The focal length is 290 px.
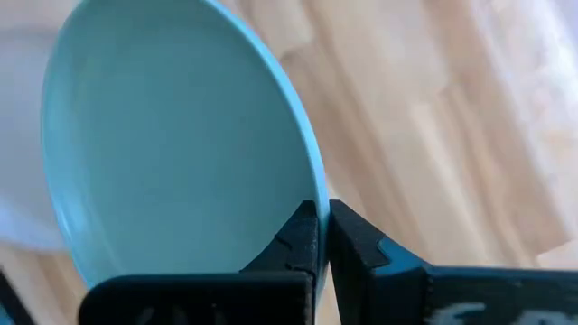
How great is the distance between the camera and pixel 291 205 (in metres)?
0.121

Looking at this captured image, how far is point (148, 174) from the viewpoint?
0.157m

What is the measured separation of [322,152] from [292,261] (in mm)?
196

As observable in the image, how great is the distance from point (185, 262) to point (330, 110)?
0.163 metres

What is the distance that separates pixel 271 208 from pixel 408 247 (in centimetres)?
18.4

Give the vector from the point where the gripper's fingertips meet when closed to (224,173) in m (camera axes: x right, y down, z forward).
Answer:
(-0.044, -0.014, 0.028)

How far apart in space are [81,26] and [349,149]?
0.195 meters

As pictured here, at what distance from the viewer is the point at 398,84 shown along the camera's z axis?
245mm

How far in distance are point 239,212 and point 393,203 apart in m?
0.165

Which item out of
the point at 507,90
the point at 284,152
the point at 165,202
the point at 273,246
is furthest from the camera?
the point at 507,90

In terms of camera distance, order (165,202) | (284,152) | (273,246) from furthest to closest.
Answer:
1. (165,202)
2. (284,152)
3. (273,246)

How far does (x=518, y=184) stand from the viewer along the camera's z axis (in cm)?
25.1

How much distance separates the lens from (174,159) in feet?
0.487

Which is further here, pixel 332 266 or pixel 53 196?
pixel 53 196

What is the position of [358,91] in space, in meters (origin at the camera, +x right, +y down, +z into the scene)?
(0.054, -0.060, 0.247)

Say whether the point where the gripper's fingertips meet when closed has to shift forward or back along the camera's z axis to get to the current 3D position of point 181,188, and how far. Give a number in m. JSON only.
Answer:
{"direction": "forward", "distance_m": 0.041}

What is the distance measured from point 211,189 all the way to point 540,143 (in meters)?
0.271

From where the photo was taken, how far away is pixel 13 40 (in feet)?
0.825

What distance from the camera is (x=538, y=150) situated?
0.810ft

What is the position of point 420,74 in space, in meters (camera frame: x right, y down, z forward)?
(0.105, -0.074, 0.244)

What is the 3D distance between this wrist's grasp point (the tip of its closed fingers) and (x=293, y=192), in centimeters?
1.6

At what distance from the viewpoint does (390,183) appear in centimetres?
25.5

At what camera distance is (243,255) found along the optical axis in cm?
13.8

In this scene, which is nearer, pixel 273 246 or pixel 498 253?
pixel 273 246

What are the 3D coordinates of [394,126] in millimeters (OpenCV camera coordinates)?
(84, -31, 250)

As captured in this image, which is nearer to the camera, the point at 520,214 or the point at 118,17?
the point at 118,17

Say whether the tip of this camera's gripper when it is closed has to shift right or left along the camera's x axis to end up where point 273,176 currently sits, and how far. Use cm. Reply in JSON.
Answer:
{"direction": "left", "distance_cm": 2.0}
